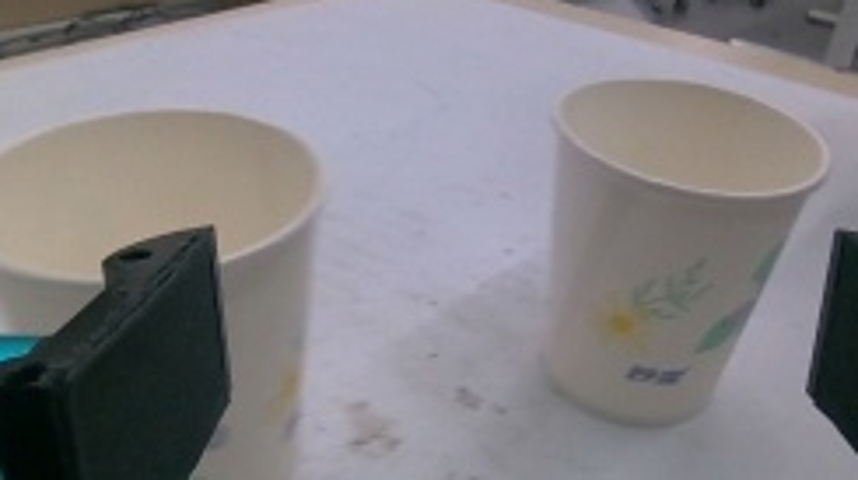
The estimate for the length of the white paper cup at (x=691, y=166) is 10 cm.
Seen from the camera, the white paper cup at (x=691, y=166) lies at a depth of 23 cm.
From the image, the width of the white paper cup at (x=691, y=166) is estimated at 6 cm.
